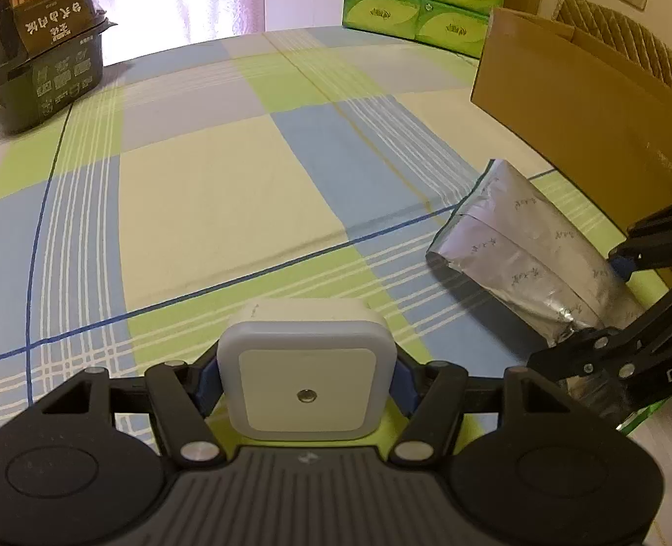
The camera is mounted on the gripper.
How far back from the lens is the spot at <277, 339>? about 116 mm
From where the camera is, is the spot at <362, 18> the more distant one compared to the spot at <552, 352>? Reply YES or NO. YES
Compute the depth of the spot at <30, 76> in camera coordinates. about 243 mm
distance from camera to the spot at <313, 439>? about 139 mm
